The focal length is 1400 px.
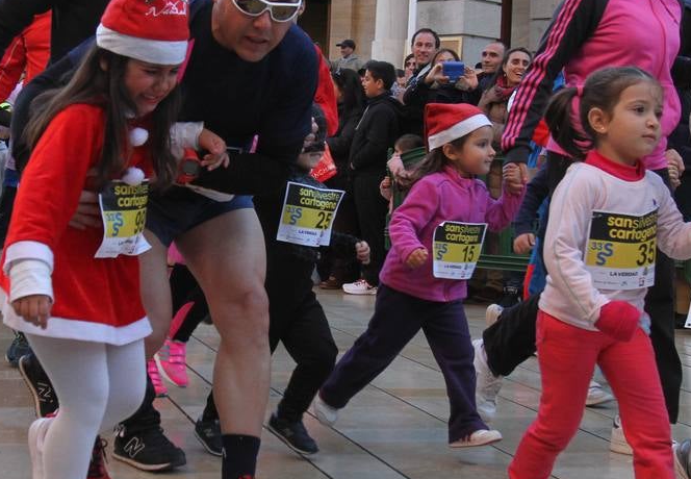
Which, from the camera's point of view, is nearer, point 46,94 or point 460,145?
point 46,94

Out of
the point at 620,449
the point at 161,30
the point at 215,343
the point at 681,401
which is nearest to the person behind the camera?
the point at 161,30

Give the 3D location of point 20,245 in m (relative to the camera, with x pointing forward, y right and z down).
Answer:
(3.58, -0.84, 0.01)

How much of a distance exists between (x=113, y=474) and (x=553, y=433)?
168 cm

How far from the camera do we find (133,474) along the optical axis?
4.99 meters

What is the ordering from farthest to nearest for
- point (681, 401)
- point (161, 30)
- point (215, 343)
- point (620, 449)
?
1. point (215, 343)
2. point (681, 401)
3. point (620, 449)
4. point (161, 30)

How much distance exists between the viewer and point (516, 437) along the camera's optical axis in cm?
603

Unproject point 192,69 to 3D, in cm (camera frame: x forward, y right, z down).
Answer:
(430, -47, -53)

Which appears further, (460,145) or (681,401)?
(681,401)

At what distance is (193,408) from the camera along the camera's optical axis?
6.31m

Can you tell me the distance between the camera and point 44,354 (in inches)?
149

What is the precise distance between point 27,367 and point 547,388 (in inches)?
71.5

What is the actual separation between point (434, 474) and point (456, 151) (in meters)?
1.40

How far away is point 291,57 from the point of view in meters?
4.32

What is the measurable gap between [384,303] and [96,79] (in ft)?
7.30

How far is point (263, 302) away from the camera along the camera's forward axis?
4.42 metres

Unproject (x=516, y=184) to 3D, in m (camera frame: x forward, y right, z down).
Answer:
(6.03, 0.74, -0.24)

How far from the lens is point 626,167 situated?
4.33 meters

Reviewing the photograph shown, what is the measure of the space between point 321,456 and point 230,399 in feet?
4.19

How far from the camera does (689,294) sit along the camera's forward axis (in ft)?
34.1

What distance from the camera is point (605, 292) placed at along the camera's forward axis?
430 centimetres

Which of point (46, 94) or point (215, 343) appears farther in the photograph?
point (215, 343)

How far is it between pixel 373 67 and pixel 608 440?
20.4 ft
